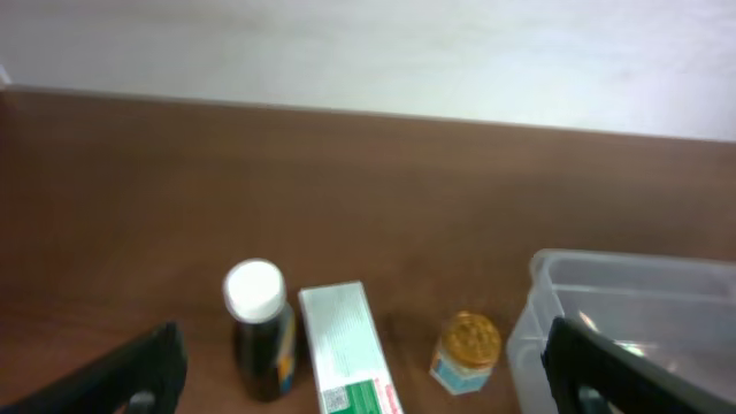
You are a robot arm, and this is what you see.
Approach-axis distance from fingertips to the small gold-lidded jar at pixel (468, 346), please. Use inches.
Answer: It's 4.6 inches.
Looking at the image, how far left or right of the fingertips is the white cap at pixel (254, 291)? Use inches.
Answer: My estimate is 2.5 inches to the left.
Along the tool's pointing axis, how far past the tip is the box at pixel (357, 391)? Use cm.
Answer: Close to 9.8 centimetres.
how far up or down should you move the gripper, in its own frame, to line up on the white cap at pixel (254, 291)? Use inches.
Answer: The gripper's vertical error to the white cap at pixel (254, 291), expressed in its own frame, is 2.4 inches down.
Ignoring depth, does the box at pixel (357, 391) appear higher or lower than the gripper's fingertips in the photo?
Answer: In the photo, the box at pixel (357, 391) appears lower than the gripper's fingertips.
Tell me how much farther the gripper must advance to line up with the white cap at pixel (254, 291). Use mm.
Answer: It's 96 millimetres.
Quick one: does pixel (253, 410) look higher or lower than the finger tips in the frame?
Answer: Pixel (253, 410) is lower in the frame.
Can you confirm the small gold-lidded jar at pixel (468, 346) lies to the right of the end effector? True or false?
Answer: True
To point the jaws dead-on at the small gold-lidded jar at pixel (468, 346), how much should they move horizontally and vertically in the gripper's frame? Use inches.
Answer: It's 2.7 inches to the right and 5.0 inches down in the gripper's frame.
